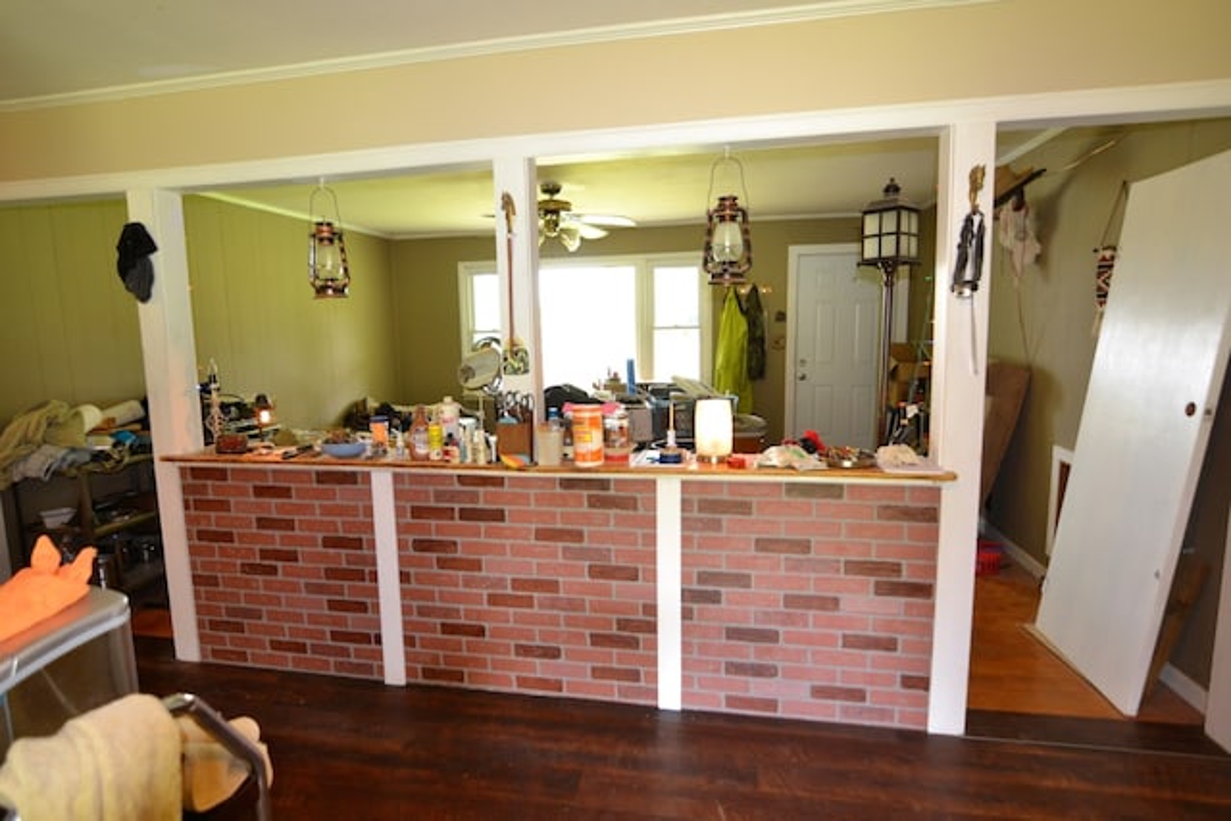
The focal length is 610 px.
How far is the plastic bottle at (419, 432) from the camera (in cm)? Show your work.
Opposite edges: (418, 405), (418, 460)
True size ≈ 21.7 cm
Size in the image = 460 − 405 = 55 px
Distance = focal length × true size / size in the image = 610 × 21.7 / 55 = 240.7 cm
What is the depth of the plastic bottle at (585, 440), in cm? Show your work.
Opposite edges: (586, 404), (587, 467)
True size ≈ 22.3 cm
Size in the image = √((587 − 586)² + (467 − 404)²) = 63 px
Distance = focal length × true size / size in the image = 610 × 22.3 / 63 = 215.9 cm
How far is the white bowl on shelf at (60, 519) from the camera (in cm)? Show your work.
Opposite edges: (40, 519), (76, 513)
True size ≈ 18.3 cm
Size in the image = √((76 − 40)² + (519 − 513)²) = 36 px
Distance = focal length × true size / size in the image = 610 × 18.3 / 36 = 310.1 cm
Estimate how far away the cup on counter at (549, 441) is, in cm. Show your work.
Opposite edges: (549, 421), (549, 467)
True size ≈ 16.4 cm
Size in the image = 467 − 421 = 46 px
Distance = focal length × true size / size in the image = 610 × 16.4 / 46 = 217.5 cm
